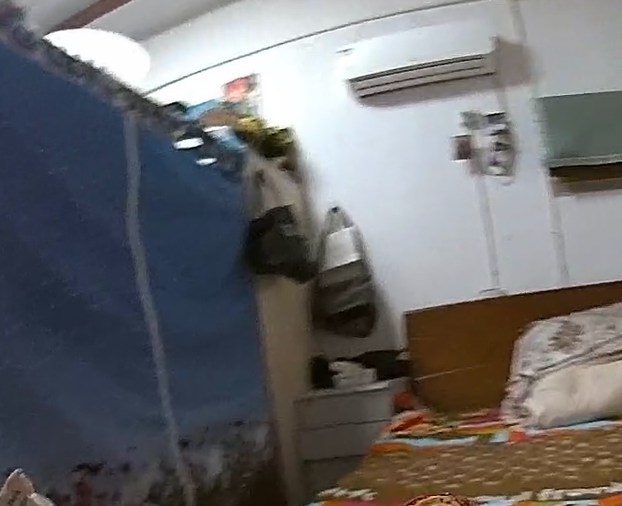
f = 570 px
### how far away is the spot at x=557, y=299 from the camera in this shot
240.9 cm.

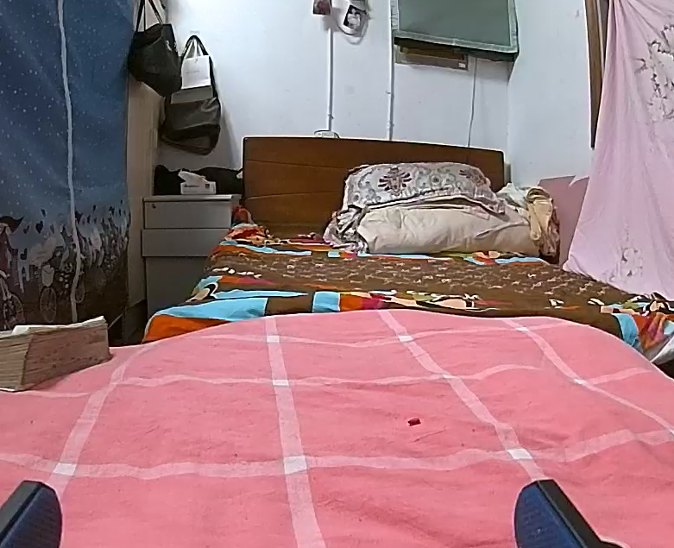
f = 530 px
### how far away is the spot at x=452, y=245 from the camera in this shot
227.1 cm.

